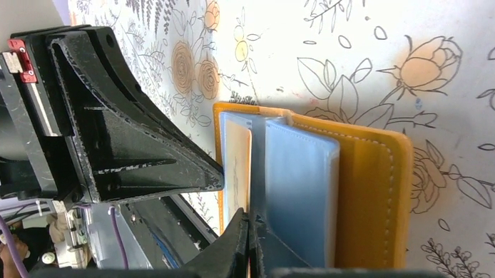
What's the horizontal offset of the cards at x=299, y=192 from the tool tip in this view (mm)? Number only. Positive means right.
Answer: 19
